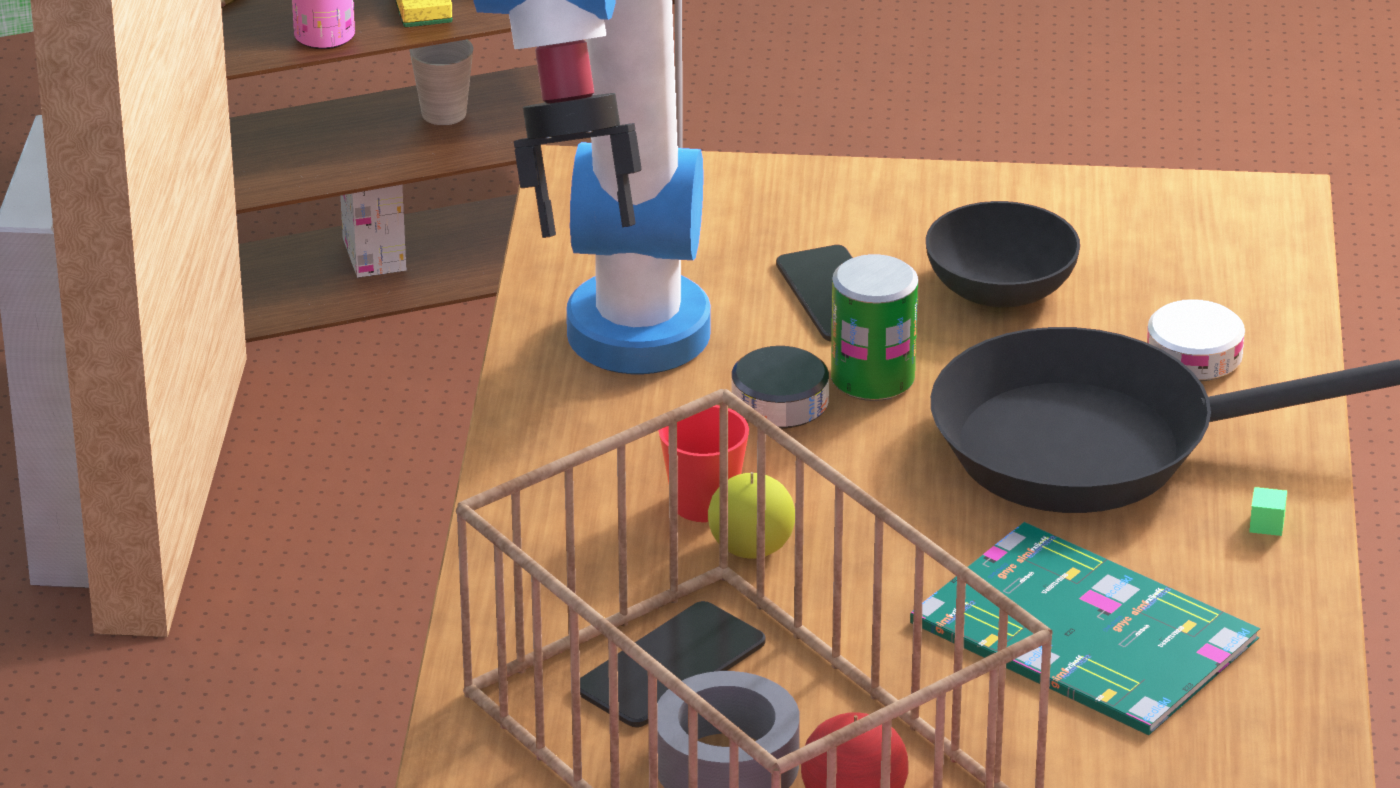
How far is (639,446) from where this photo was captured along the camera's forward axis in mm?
3864

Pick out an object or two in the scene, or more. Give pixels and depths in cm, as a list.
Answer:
- can (782, 384): 387.9 cm
- book (1098, 627): 363.5 cm

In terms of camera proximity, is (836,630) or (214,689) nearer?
(836,630)

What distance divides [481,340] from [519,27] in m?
2.095

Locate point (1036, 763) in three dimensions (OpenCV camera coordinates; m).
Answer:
(0.256, 0.281, 3.412)

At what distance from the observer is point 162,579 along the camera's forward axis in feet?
16.673

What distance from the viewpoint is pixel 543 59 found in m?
3.566

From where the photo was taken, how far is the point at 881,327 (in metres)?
3.871

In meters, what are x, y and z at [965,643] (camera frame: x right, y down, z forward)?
(0.215, 0.202, 3.626)

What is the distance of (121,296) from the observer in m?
4.865

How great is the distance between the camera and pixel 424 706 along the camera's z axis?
3.570 m

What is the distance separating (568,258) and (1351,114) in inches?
87.69

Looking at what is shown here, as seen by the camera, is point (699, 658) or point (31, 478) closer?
point (699, 658)

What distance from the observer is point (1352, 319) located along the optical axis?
5.668m

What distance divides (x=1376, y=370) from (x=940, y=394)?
0.373m

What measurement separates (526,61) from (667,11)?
2470 mm

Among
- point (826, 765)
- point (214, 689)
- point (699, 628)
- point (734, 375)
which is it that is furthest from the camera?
point (214, 689)

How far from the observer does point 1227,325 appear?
12.969 ft
